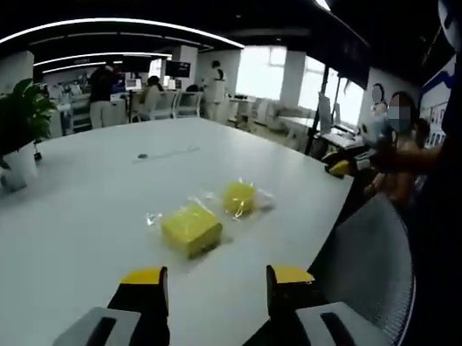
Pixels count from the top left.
distance from camera to the round yellow silicone block at (237, 203) (mm) = 391
the round yellow silicone block at (237, 203) width estimate (mm) = 67
